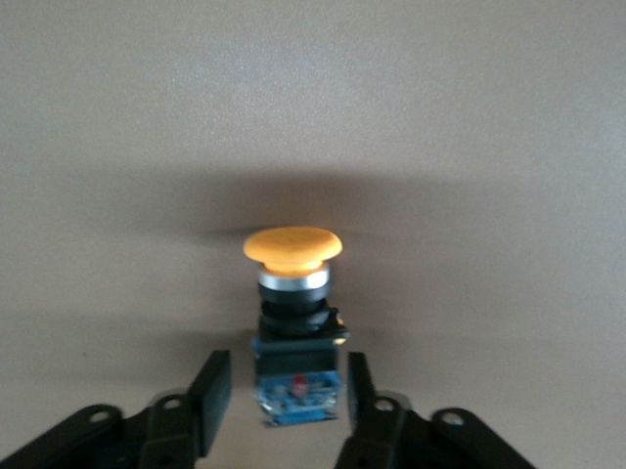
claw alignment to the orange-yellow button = 0.2cm to the right, 5.5cm up.
